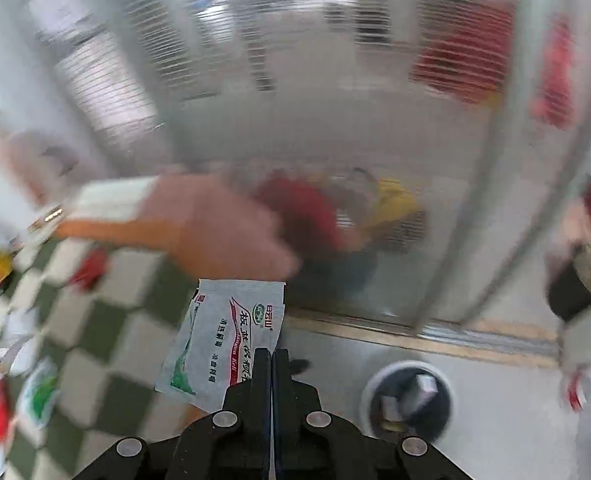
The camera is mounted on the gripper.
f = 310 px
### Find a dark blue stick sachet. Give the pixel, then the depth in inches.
Can't see any dark blue stick sachet.

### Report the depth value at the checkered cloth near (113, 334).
11.0 inches.

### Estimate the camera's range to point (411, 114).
14.4 inches.

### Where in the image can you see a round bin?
(410, 401)

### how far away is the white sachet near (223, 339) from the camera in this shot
5.6 inches.

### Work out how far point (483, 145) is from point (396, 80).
6.0 inches.

